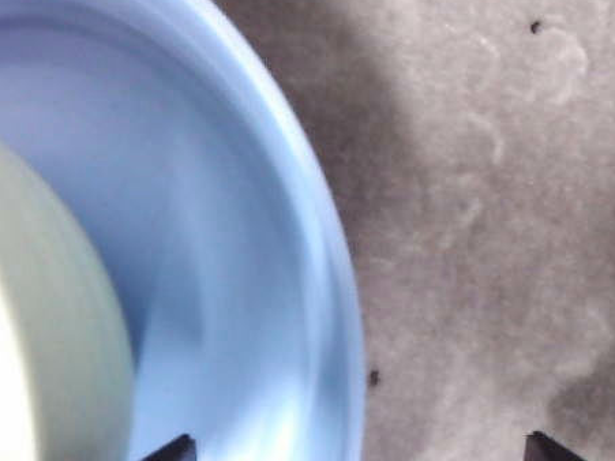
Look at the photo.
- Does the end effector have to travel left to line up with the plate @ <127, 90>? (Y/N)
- Y
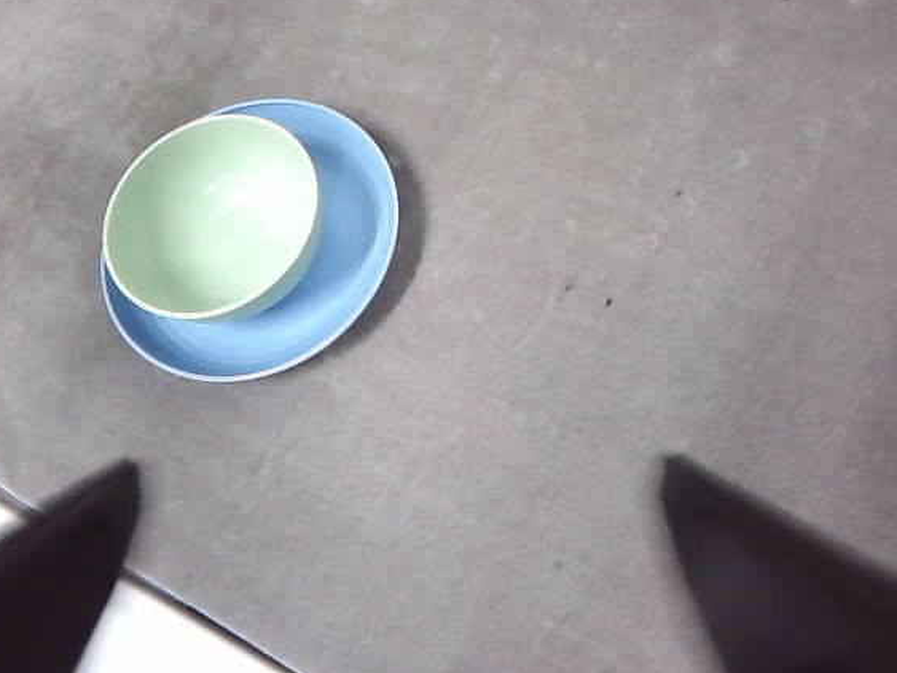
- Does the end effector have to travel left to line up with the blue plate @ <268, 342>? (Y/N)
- Y
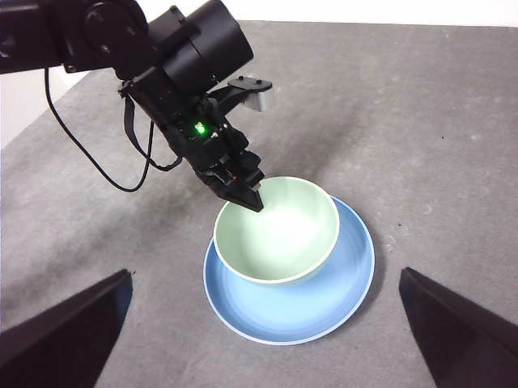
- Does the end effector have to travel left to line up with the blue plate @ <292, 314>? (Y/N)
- N
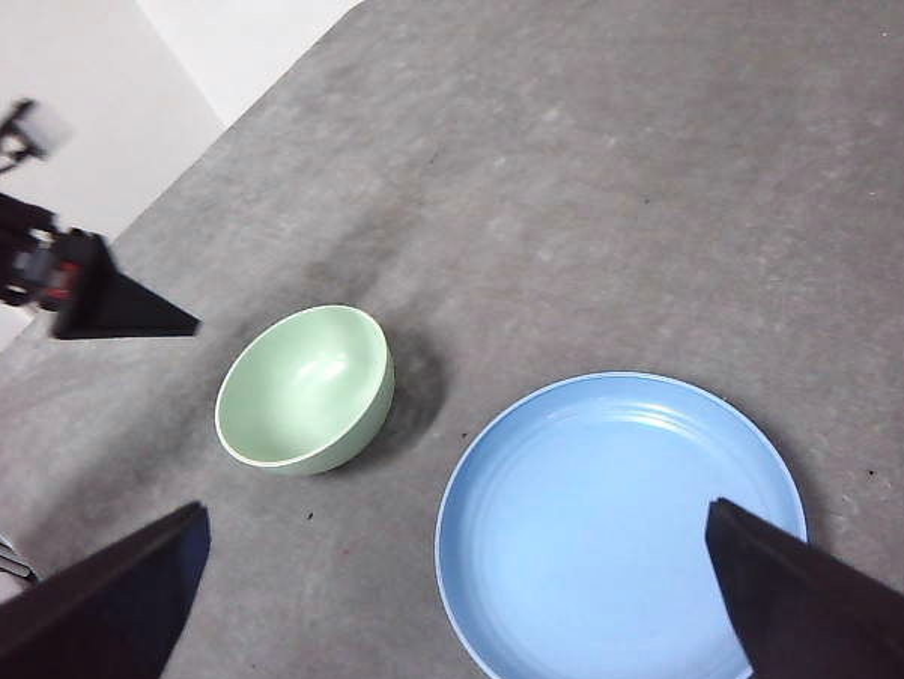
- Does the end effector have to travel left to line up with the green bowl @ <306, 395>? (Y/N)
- Y
